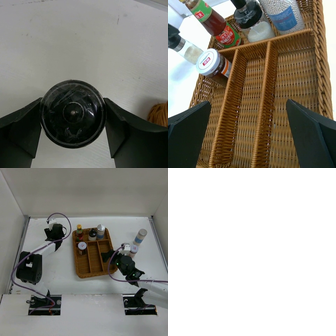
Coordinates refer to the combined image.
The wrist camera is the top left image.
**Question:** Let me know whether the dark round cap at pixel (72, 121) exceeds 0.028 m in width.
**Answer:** yep

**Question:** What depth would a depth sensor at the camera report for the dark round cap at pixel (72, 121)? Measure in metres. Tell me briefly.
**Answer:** Its depth is about 0.121 m.

